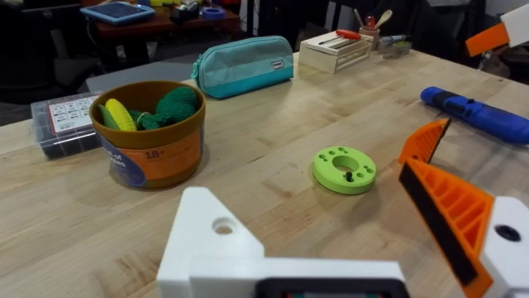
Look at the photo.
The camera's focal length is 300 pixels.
measured depth of the bucket @ (154, 156)	13.8 in
the bucket @ (154, 156) aperture needed	4.7 in
